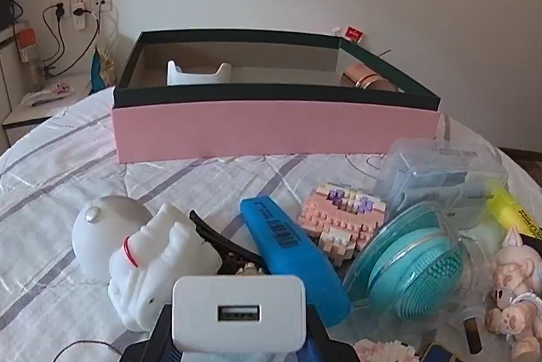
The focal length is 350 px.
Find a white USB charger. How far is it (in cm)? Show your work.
Location: (240, 314)
Edge pixels: (172, 314), (305, 314)
Size in the image = 305 - 172 = 133 px
Physical size ≈ 3.9 cm
Depth = focal length * physical size / size in the image = 350 * 3.9 / 133 = 10.3 cm
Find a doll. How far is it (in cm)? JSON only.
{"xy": [521, 294], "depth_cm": 13.2}
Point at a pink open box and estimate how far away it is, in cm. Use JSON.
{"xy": [275, 127], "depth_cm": 26.3}
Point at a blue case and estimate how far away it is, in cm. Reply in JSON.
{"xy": [295, 257], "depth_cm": 15.5}
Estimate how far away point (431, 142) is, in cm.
19.2
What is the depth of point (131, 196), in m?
0.23
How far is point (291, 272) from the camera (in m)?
0.15
